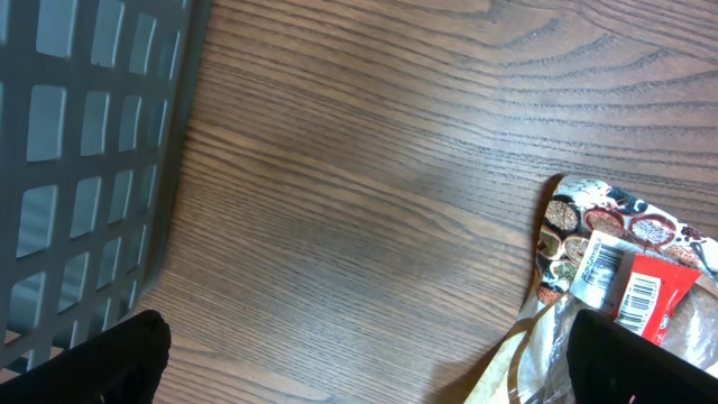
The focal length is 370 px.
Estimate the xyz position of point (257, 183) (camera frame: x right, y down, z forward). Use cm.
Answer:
(-7.0, -1.3, 24.5)

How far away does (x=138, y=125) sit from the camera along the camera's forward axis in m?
0.18

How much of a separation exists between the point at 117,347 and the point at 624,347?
0.10 metres

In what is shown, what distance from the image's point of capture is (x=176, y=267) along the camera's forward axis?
0.27m

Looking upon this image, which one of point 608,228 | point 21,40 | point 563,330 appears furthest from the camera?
point 608,228

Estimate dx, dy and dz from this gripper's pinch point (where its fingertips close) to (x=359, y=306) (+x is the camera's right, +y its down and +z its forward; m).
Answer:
(0.000, 0.038, 0.158)

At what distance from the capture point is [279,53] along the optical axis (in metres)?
0.23

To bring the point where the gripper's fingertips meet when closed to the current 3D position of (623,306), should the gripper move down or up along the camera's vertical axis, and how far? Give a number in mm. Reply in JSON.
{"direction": "down", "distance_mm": 19}

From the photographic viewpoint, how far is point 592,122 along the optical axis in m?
0.21

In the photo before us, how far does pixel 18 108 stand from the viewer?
11.7 centimetres

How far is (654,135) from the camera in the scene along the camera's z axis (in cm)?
21.2

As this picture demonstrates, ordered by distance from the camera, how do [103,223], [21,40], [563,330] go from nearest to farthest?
1. [563,330]
2. [21,40]
3. [103,223]

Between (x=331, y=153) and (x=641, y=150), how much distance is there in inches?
7.35

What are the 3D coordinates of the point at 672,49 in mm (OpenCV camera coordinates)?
(175, -86, 203)

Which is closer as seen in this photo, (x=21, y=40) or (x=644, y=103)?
(x=21, y=40)

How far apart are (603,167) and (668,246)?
54 mm

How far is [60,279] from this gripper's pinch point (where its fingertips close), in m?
0.15

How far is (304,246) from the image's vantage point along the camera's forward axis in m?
0.25

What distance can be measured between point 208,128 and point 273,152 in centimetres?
4.7

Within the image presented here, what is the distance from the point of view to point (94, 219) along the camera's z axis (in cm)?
17.2

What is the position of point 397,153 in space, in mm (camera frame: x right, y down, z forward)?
(23, -31, 231)

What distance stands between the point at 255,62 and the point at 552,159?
0.639ft

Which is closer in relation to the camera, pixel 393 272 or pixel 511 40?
pixel 511 40

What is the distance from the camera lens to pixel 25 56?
0.374ft

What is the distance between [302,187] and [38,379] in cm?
18.3

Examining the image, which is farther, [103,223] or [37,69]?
[103,223]

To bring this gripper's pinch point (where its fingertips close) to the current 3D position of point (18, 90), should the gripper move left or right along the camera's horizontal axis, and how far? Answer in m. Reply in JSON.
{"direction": "left", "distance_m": 0.108}
